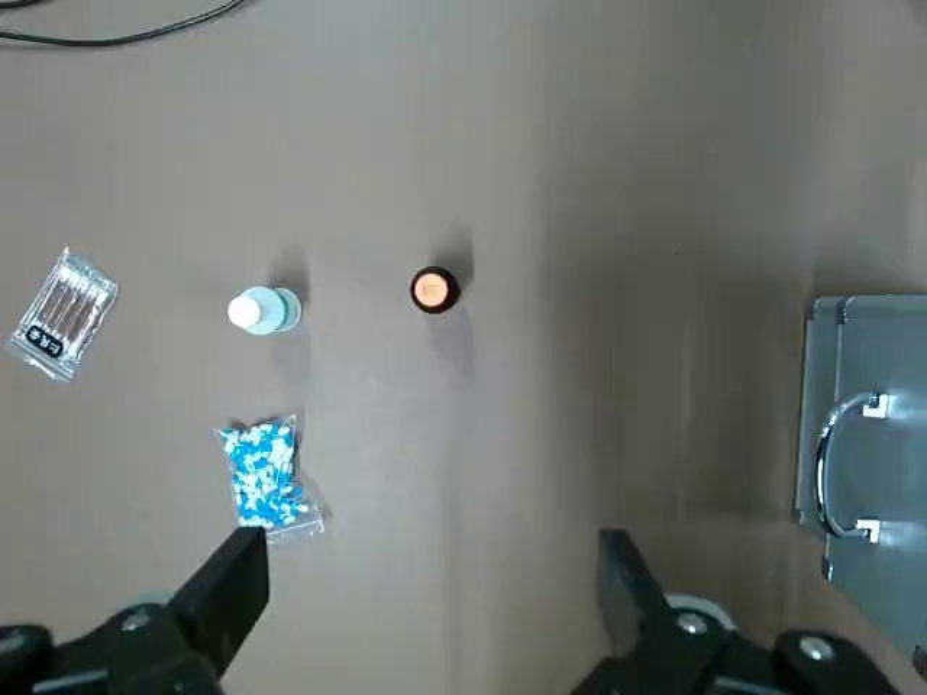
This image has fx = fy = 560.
Centering the tool tip on the handle calls for a sideways translation of 31 centimetres to the right.
Seen from the camera, the handle lies at a depth of 42 centimetres.
